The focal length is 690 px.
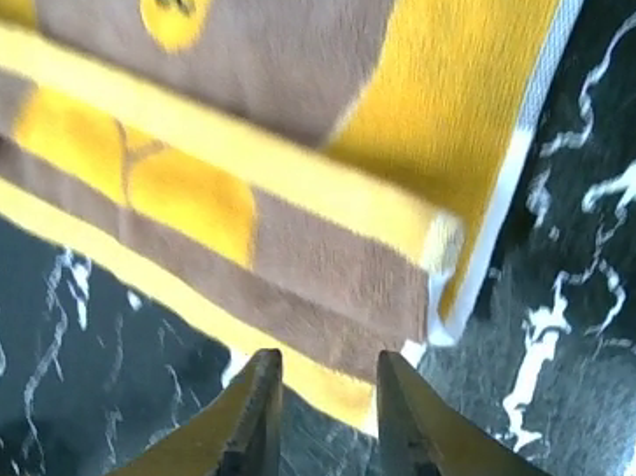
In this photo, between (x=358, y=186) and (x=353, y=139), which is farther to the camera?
(x=353, y=139)

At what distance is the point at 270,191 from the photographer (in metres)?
0.205

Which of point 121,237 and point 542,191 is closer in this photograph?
point 542,191

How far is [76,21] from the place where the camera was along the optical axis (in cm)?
25.6

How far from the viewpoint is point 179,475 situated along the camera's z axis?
81mm

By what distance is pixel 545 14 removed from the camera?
0.178 m

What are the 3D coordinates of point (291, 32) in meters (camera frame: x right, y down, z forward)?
(-0.008, -0.062, 0.212)

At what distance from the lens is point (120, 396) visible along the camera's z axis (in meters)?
0.291

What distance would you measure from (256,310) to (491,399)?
0.083m

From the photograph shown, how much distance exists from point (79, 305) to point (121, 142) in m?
0.088

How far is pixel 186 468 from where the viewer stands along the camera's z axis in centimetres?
8.4

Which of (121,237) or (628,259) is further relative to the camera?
(121,237)

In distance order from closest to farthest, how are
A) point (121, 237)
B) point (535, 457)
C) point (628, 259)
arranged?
1. point (628, 259)
2. point (535, 457)
3. point (121, 237)

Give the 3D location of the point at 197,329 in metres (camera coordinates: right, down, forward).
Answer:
(-0.046, 0.035, 0.263)

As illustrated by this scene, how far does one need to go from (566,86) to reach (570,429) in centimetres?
9.7

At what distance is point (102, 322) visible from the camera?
0.290 m

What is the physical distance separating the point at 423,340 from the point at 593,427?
0.056m

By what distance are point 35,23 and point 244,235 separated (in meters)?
0.128

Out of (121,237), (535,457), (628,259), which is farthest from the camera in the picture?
(121,237)

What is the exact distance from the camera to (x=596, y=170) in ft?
0.598

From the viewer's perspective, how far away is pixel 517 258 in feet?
0.644

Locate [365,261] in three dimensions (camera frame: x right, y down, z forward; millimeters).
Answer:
(13, 7, 190)
